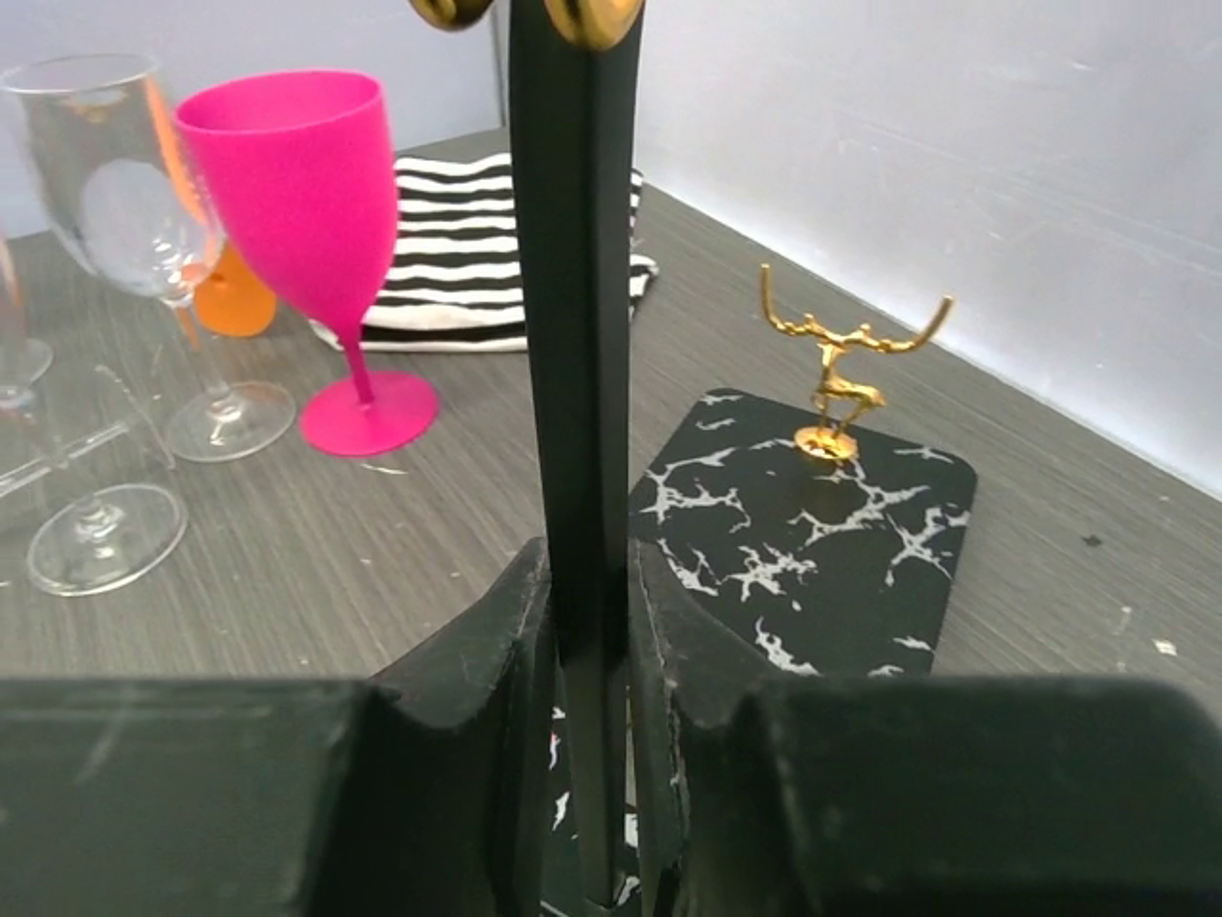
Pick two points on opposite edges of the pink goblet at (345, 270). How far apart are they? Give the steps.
Physical size ~ 18.2 cm
Opposite edges: (266, 76), (414, 438)
Size in pixels = sqrt((414 - 266)**2 + (438 - 76)**2) = 391 px
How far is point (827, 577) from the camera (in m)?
0.30
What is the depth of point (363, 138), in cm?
30.1
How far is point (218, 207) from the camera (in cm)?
31.2
